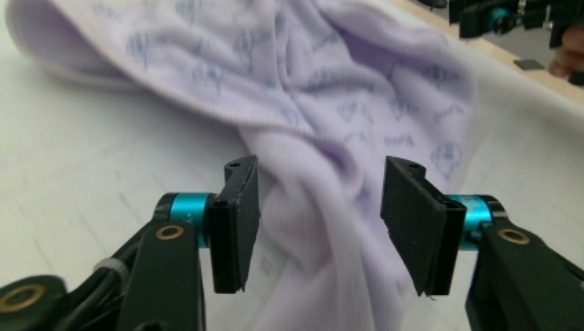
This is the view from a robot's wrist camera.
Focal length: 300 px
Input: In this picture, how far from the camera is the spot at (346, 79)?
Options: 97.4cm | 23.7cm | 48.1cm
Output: 23.7cm
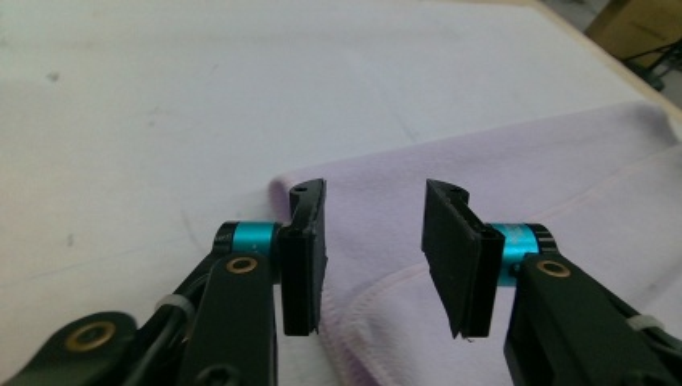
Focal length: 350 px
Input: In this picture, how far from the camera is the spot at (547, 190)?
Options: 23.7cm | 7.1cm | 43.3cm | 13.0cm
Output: 23.7cm
